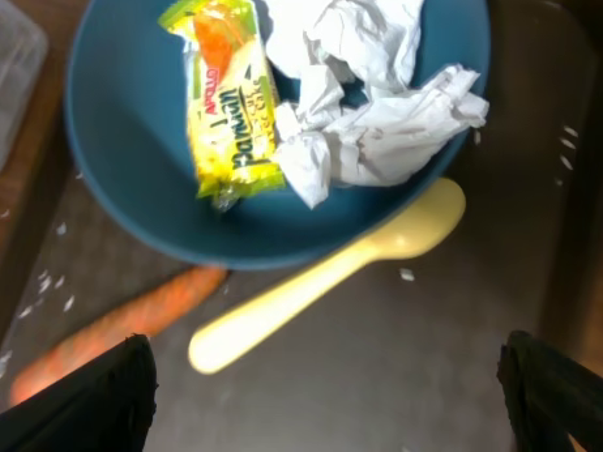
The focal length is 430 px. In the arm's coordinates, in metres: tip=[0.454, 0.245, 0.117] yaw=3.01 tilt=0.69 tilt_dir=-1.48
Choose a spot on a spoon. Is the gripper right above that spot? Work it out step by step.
Spoon: pixel (324, 276)
Spot straight below the gripper: (363, 342)
Error right in the picture ≈ -0.018 m
Error up in the picture ≈ 0.032 m
Picture right, in the arm's axes = (cos(yaw), sin(yaw)) = (cos(3.01), sin(3.01)) = (-0.991, 0.131)
Picture up, in the arm's axes = (-sin(yaw), cos(yaw)) = (-0.131, -0.991)
Move = error right * picture right + error up * picture up = -0.018 * (-0.991, 0.131) + 0.032 * (-0.131, -0.991) = (0.014, -0.034) m
Target = tip + move = (0.454, 0.245) + (0.014, -0.034) = (0.468, 0.211) m
Length of the move = sqrt(0.014^2 + (-0.034)^2) = 0.037 m
Lined up (within 0.02 m)? 0.037 >= 0.02, so no
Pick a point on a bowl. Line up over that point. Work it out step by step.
Bowl: pixel (141, 126)
Spot straight below the gripper: (363, 342)
Error right in the picture ≈ -0.117 m
Error up in the picture ≈ 0.114 m
Picture right, in the arm's axes = (cos(yaw), sin(yaw)) = (cos(3.01), sin(3.01)) = (-0.991, 0.131)
Picture up, in the arm's axes = (-sin(yaw), cos(yaw)) = (-0.131, -0.991)
Move = error right * picture right + error up * picture up = -0.117 * (-0.991, 0.131) + 0.114 * (-0.131, -0.991) = (0.101, -0.128) m
Target = tip + move = (0.454, 0.245) + (0.101, -0.128) = (0.555, 0.117) m
Length of the move = sqrt(0.101^2 + (-0.128)^2) = 0.163 m
Lined up to begin with (within 0.02 m)? 0.163 >= 0.02, so no
